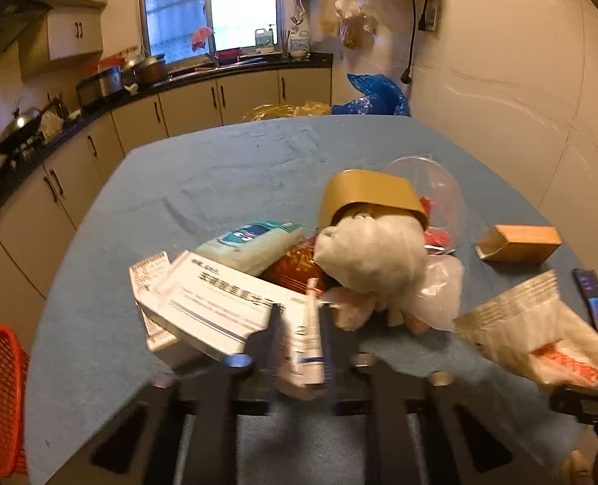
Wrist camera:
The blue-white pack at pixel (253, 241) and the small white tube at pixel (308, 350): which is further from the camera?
the blue-white pack

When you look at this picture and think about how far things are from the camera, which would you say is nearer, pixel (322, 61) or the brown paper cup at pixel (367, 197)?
the brown paper cup at pixel (367, 197)

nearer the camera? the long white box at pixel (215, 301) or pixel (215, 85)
the long white box at pixel (215, 301)

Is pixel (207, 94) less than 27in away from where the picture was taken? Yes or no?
no

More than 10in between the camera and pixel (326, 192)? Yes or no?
no

